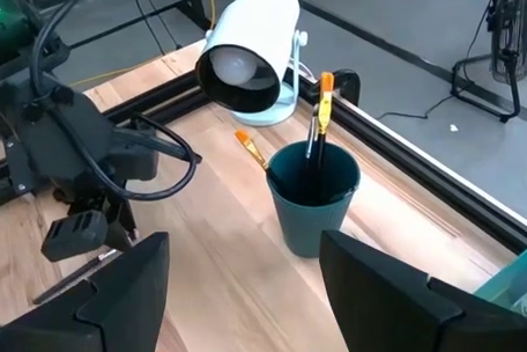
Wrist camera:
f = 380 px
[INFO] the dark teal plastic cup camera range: 32.9 centimetres
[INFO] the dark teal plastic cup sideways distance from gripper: right: 7.0 centimetres
